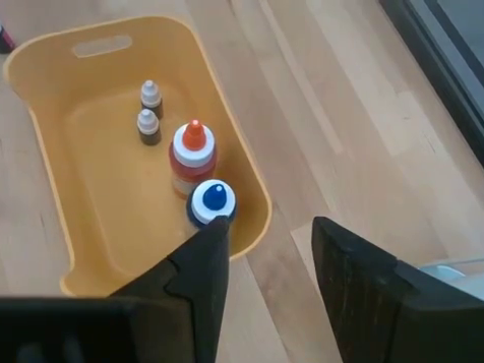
To come in line with the gripper, the blue-capped bottle at (212, 198) has to travel across the image to the right.
Horizontal side of the orange-capped bottle at (193, 152) where the fingertips appear: right
